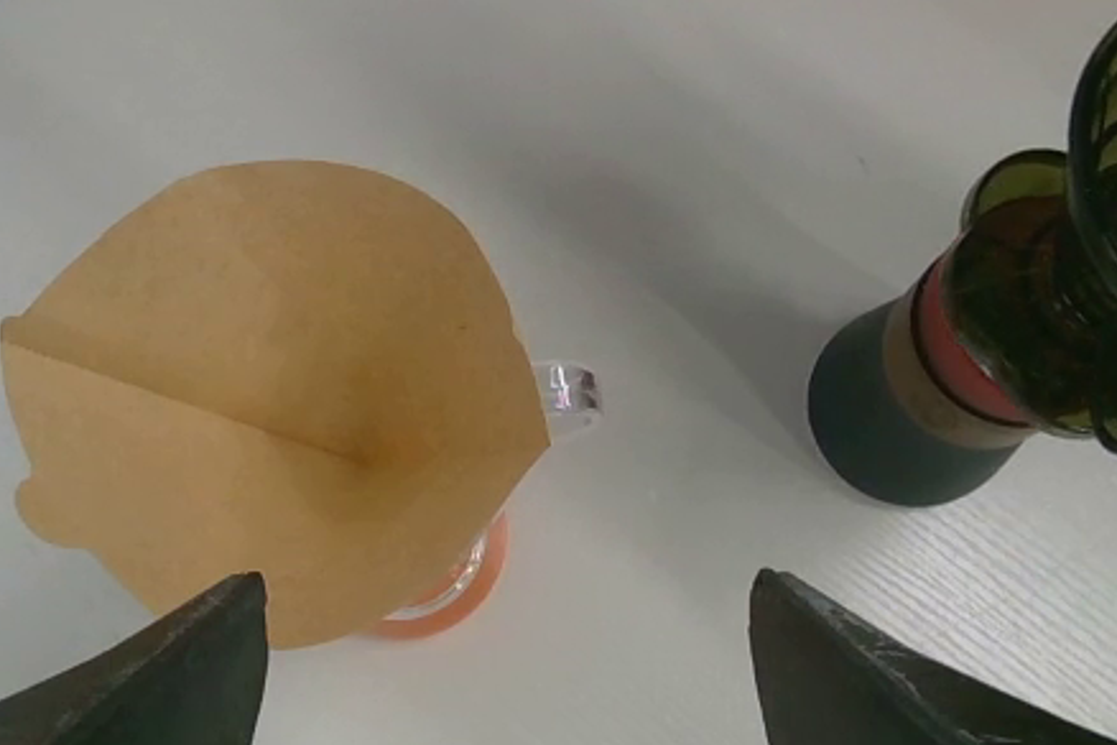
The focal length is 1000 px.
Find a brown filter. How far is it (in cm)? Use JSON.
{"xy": [274, 378], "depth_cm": 25.7}
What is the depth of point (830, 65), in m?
0.48
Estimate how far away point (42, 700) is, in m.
0.10
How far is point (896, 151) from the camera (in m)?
0.47
